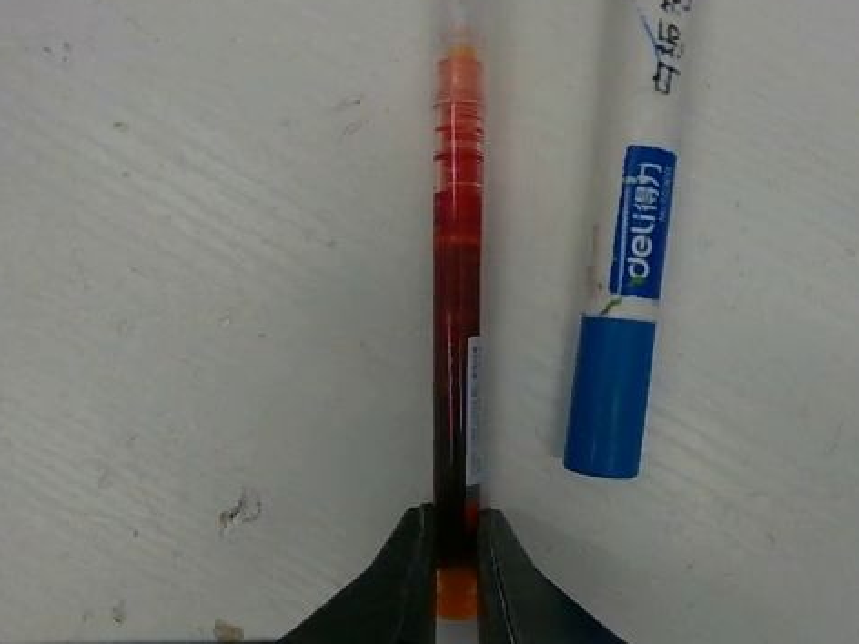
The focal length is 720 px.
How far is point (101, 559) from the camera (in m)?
0.154
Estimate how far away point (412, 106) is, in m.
0.146
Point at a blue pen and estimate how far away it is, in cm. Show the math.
Position in the image: (652, 0)
Edge pixels: (591, 206), (671, 214)
Apparent size = √((671 − 591)² + (214 − 206)²) = 80 px
Physical size ≈ 1.6 cm
Distance from the camera = focal length × physical size / apparent size = 720 × 1.6 / 80 = 14.4 cm
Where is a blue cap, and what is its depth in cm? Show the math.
Position in the image: (616, 346)
Edge pixels: (600, 477), (619, 318)
Apparent size = √((619 − 600)² + (477 − 318)²) = 160 px
Physical size ≈ 3.1 cm
Distance from the camera = focal length × physical size / apparent size = 720 × 3.1 / 160 = 13.9 cm
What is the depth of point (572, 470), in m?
0.144
